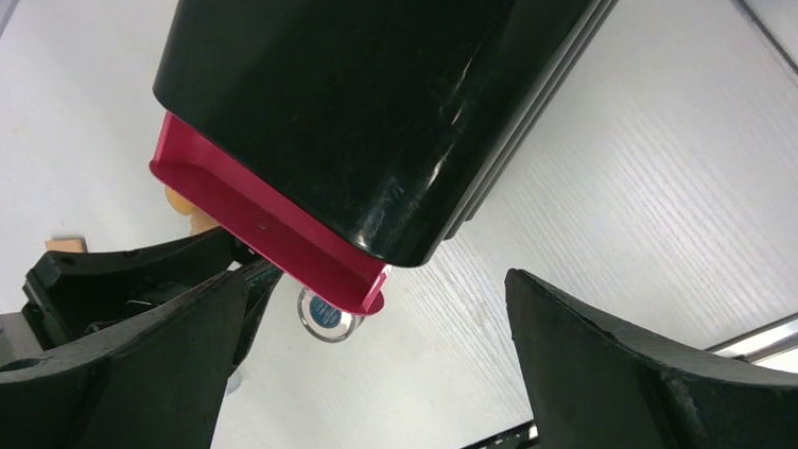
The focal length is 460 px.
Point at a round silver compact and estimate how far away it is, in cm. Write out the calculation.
Pixel: (330, 323)
Endpoints: (298, 306), (351, 333)
Size in the image = sqrt((351 - 298)^2 + (333 - 306)^2) = 59 px
True size: about 5.9 cm
Depth = focal length * true size / size in the image = 460 * 5.9 / 59 = 46.0 cm
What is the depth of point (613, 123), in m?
0.33
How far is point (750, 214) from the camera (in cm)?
31.3
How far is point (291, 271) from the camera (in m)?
0.27
